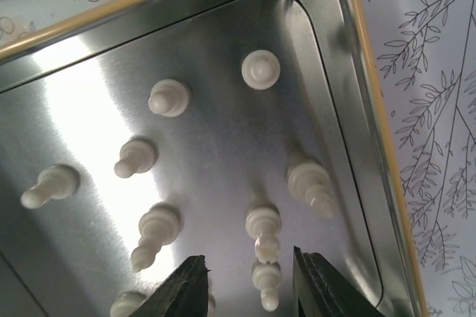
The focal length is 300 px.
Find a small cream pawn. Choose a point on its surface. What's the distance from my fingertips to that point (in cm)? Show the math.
Where the fingertips would meet: at (257, 271), depth ≈ 9.5 cm
Small cream pawn: at (55, 186), depth ≈ 13.3 cm
Ahead = object depth − fingertip depth = 13.3 − 9.5 = 3.8 cm
Right of the fingertips ≈ -8.9 cm
Down from the fingertips ≈ -2.4 cm
Total distance = √(ahead² + right² + down²) = √(3.8² + (-8.9)² + (-2.4)²) = 10.0 cm
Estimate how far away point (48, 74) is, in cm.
12.9
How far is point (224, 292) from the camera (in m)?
0.168
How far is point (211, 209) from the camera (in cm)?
15.2
